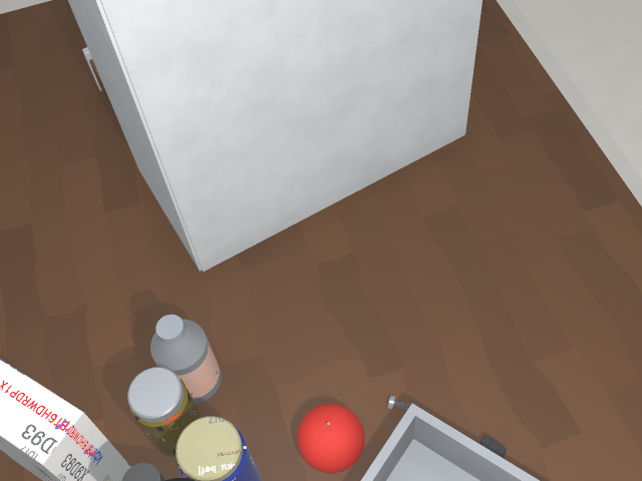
Distance between the bottle seen at (187,356) and the box seen at (3,403) please
(in centimetres)
=> The Euclidean distance from the bottle seen at (187,356) to the box seen at (3,403) measures 24.7 cm.
How much farther from the camera is the jar seen at (215,452) than the box seen at (3,403) (centimetres)?
=> Relative to the camera, the jar seen at (215,452) is deeper than the box seen at (3,403) by 12.4 cm.
How far would I have to move to get from the jar seen at (215,452) to the point at (329,215) in a straight line (centimetres)?
=> As the crow flies, the jar seen at (215,452) to the point at (329,215) is 41.5 cm.
Depth difference? the point at (170,222) vs. the point at (182,400). (in centimetres)
=> The distance from the camera to the point at (170,222) exceeds that to the point at (182,400) by 27.1 cm.
am i right that the point at (329,215) is further from camera than the bottle seen at (187,356)
Return a boolean.
=> true
Find which of the point at (75,50) and the point at (308,470) lies farther from the camera.
=> From the camera's viewpoint, the farther of the point at (75,50) and the point at (308,470) is the point at (75,50).
Does the point at (192,251) or the point at (316,39) sit farther from the camera?
=> As for the point at (192,251) and the point at (316,39), the farther away is the point at (192,251).
Next, the distance between the point at (75,50) and the point at (170,222). (in centimetres)
=> The point at (170,222) lies at a distance from the point at (75,50) of about 41.5 cm.
